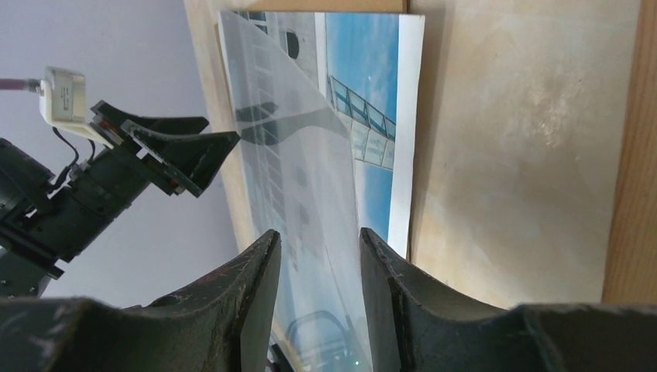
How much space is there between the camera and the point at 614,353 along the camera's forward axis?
0.101ft

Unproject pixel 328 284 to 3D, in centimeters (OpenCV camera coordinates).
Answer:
(-0.1, 7.9, 27.8)

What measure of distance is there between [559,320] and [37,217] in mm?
404

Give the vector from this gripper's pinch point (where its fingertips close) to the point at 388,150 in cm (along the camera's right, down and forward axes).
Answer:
(3.3, -3.9, 1.4)

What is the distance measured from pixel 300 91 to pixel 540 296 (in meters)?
0.18

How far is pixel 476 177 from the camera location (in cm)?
12.7

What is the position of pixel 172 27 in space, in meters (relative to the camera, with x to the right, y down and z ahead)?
(-0.258, -0.265, 0.547)

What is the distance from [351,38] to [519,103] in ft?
0.30

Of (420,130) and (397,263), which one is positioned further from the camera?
(420,130)

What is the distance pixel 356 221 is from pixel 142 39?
52.0 centimetres

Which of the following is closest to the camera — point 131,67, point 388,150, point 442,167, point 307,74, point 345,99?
point 442,167

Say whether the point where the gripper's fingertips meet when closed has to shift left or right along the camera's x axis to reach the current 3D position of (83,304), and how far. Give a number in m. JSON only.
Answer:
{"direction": "left", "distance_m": 0.021}

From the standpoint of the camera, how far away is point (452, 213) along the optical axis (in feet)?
0.47

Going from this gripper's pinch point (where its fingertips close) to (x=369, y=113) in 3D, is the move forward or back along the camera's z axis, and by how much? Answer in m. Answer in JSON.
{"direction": "forward", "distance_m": 0.020}

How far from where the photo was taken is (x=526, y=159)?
4.26 inches

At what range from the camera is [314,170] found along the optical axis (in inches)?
9.60

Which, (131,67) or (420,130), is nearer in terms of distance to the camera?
(420,130)

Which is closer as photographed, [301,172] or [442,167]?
[442,167]

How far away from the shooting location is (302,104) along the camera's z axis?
0.762 ft

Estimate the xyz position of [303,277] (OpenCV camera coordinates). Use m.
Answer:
(-0.025, 0.087, 0.330)

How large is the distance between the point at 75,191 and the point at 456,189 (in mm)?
352

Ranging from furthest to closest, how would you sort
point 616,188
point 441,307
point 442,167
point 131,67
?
point 131,67 → point 442,167 → point 616,188 → point 441,307

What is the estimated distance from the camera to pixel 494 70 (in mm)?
109

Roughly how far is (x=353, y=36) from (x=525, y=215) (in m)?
0.11

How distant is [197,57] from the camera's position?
0.52 m

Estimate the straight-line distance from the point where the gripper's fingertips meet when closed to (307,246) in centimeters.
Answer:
15.0

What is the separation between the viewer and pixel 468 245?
5.49 inches
